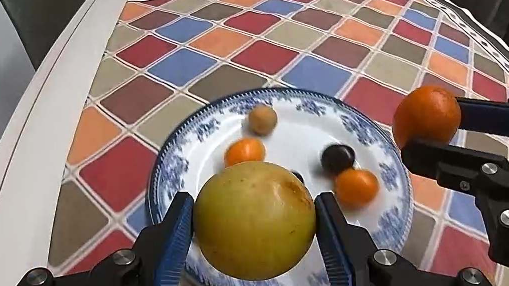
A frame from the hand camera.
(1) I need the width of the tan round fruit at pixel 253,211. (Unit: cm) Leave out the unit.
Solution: 4.6
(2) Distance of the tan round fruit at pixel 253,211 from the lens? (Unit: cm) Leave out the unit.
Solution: 10.3
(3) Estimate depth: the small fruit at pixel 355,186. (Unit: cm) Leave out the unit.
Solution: 22.1
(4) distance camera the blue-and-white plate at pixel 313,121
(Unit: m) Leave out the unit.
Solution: 0.300
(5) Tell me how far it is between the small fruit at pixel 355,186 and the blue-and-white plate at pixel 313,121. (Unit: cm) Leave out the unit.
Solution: 9.5
